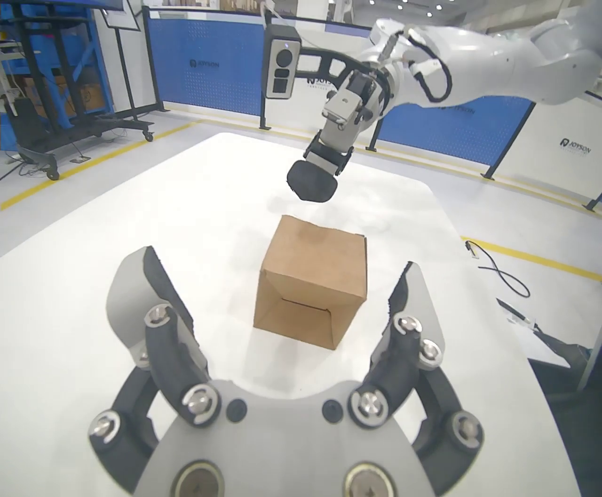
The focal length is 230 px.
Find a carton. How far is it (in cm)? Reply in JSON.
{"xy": [312, 277], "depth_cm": 16.3}
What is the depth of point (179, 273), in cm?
24.7
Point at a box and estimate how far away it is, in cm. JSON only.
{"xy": [280, 277], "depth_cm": 16.3}
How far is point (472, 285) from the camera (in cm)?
31.2
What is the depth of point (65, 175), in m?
1.52
